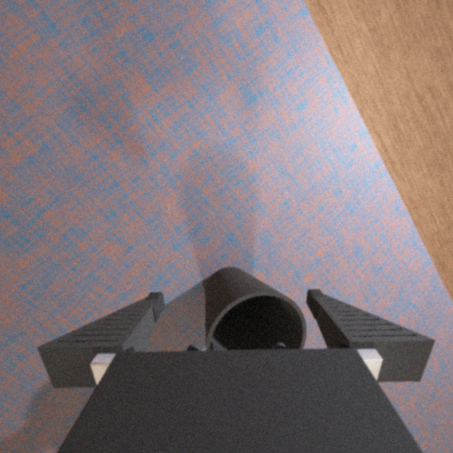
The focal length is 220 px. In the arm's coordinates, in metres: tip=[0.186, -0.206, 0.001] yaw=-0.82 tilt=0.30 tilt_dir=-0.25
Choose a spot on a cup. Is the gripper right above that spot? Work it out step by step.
Cup: pixel (250, 314)
Spot straight below the gripper: (211, 258)
Error right in the picture: about 0.036 m
Error up in the picture: about -0.058 m
Picture right, in the arm's axes = (cos(yaw), sin(yaw)) = (cos(-0.82), sin(-0.82)) = (0.682, -0.731)
Picture up, in the arm's axes = (-sin(yaw), cos(yaw)) = (0.731, 0.682)
Move = error right * picture right + error up * picture up = 0.036 * (0.682, -0.731) + (-0.058) * (0.731, 0.682) = (-0.018, -0.066) m
Target = tip + move = (0.186, -0.206) + (-0.018, -0.066) = (0.168, -0.272) m
Length of the move = sqrt((-0.018)^2 + (-0.066)^2) = 0.068 m
Lined up (within 0.02 m)? 0.068 >= 0.02, so no
